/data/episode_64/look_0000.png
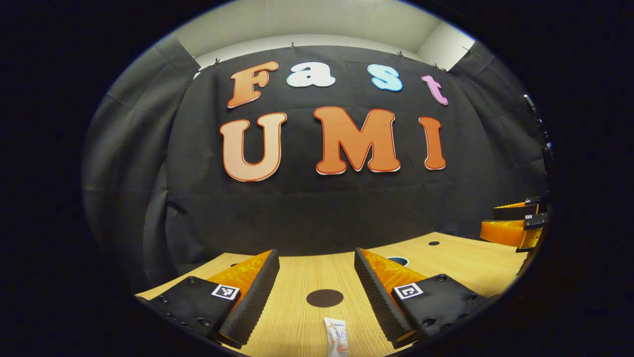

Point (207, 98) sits 54cm from the camera.
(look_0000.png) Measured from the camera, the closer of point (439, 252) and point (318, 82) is point (439, 252).
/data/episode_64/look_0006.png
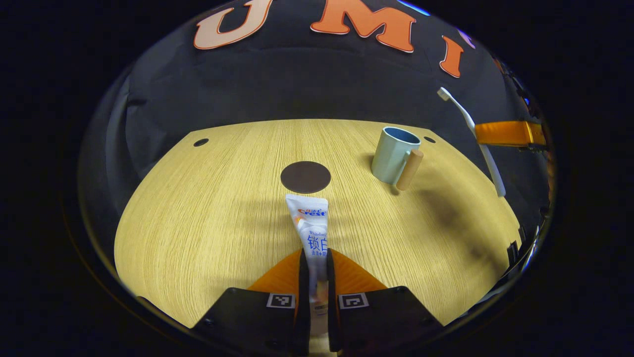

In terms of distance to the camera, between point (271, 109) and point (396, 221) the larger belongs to point (271, 109).
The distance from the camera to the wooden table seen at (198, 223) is 20cm.
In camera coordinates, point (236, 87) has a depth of 42cm.
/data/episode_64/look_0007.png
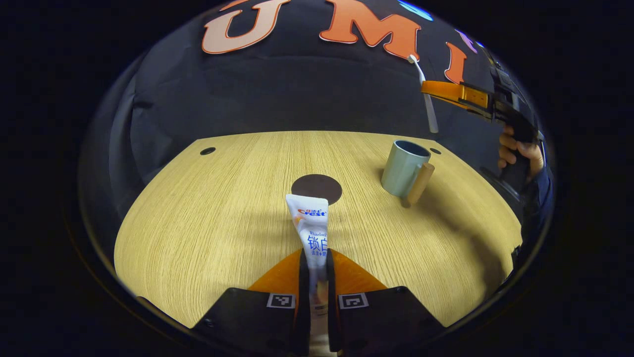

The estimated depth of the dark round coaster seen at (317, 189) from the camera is 31cm.
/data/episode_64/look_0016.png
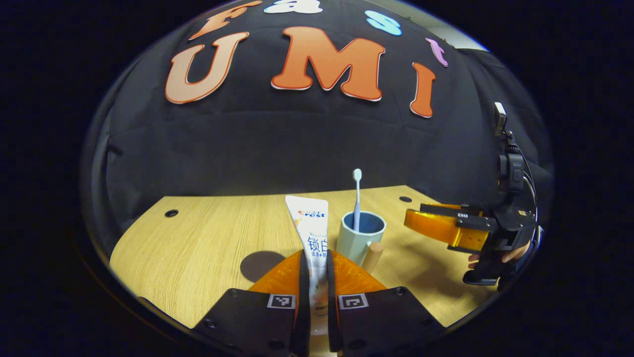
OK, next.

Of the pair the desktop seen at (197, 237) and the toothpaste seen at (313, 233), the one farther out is the desktop.
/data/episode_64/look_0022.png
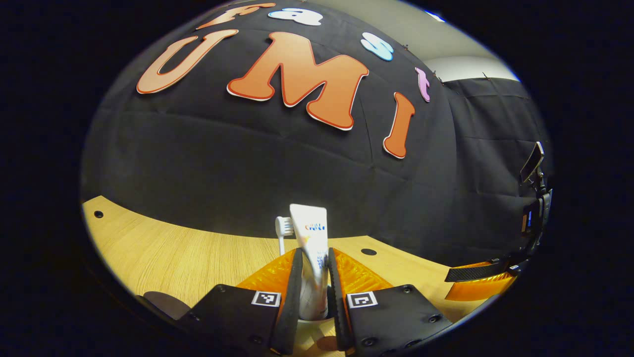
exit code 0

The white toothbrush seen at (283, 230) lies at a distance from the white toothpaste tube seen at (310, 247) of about 4cm.
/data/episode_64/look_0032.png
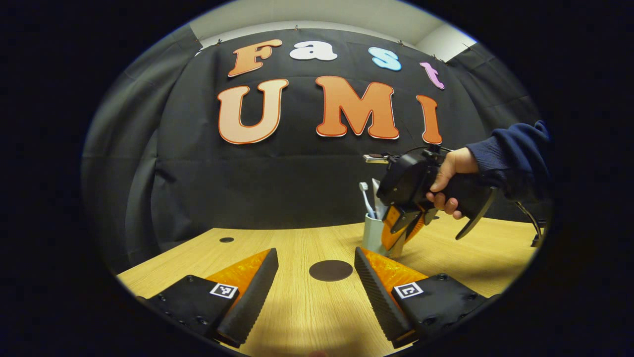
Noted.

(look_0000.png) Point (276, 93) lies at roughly 56cm from the camera.
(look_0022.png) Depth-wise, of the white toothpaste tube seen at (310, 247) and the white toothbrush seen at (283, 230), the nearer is the white toothpaste tube.
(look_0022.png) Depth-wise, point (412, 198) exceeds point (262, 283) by 68cm.
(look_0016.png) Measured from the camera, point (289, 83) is 39cm away.
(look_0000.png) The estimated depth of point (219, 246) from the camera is 60cm.
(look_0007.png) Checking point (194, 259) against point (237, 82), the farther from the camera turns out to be point (237, 82).
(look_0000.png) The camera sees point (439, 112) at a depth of 55cm.
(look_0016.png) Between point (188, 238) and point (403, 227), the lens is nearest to point (188, 238).
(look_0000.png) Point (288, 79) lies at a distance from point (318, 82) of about 13cm.
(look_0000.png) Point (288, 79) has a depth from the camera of 56cm.
